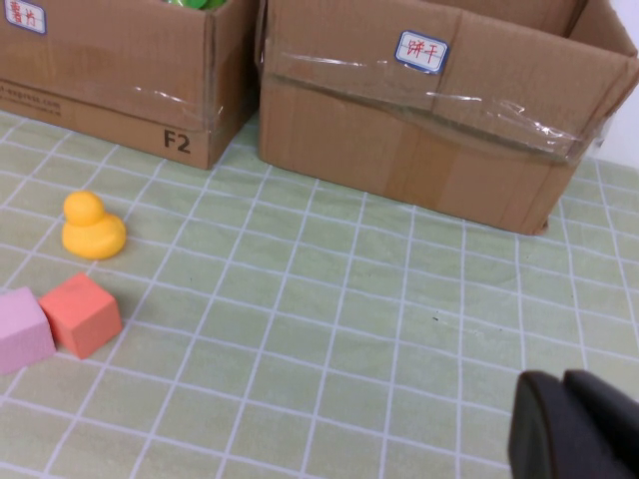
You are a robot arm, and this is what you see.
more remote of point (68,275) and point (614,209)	point (614,209)
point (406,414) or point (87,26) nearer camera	point (406,414)
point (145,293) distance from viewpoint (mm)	458
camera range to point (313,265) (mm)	501
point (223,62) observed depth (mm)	513
